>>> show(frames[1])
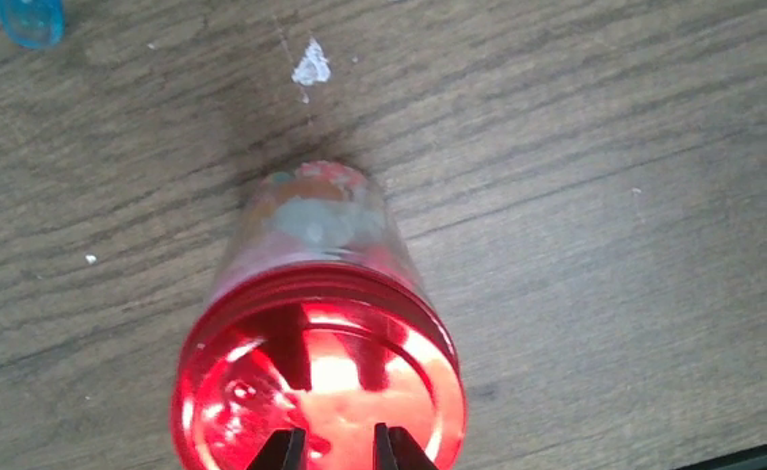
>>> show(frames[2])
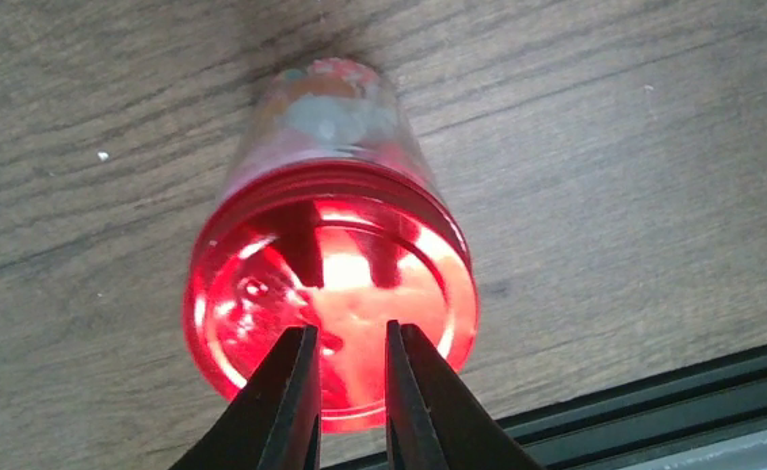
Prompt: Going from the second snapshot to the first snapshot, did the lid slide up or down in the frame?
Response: Down.

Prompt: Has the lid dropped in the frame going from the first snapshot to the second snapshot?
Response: No.

